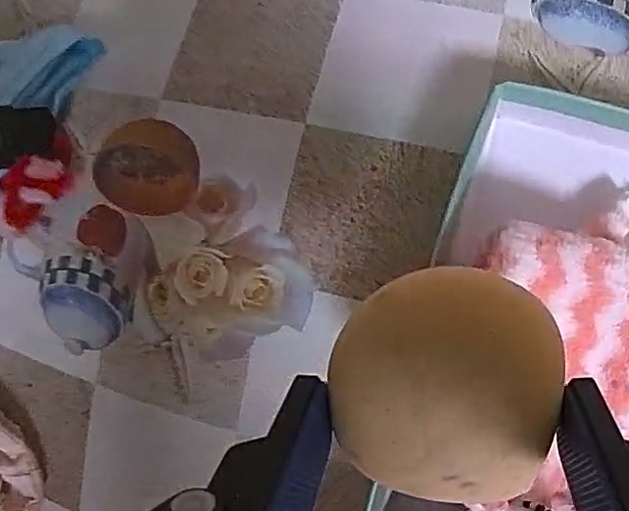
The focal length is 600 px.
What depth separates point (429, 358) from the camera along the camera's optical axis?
107mm

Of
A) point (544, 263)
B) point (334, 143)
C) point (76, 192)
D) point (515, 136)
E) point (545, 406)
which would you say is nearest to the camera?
point (545, 406)

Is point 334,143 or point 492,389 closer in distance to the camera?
point 492,389

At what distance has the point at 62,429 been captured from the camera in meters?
0.24

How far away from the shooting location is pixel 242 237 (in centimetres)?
23.5

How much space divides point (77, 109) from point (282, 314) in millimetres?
136

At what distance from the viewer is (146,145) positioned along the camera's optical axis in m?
0.25

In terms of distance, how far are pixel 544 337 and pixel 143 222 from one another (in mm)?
182

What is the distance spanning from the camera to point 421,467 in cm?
10.9

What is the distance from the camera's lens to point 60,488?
243 millimetres

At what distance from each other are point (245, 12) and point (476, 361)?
196 mm

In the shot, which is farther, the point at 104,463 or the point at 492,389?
the point at 104,463

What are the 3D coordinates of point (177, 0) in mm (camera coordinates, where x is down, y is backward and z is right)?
(-114, -254, -67)

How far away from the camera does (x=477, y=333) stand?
0.351 feet

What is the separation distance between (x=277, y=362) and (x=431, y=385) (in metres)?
0.13

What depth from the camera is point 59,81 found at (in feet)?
0.76

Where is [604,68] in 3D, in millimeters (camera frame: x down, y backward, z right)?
(-75, -210, 112)

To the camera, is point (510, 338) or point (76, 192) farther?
point (76, 192)

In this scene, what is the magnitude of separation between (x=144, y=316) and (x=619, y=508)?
0.667 feet

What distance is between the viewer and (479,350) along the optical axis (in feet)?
0.35

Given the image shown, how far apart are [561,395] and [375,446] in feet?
0.12

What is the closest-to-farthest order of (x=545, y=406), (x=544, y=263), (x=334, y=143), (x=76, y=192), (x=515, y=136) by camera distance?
(x=545, y=406), (x=544, y=263), (x=515, y=136), (x=334, y=143), (x=76, y=192)

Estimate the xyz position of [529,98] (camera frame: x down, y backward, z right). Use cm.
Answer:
(-5.3, -18.9, 7.2)
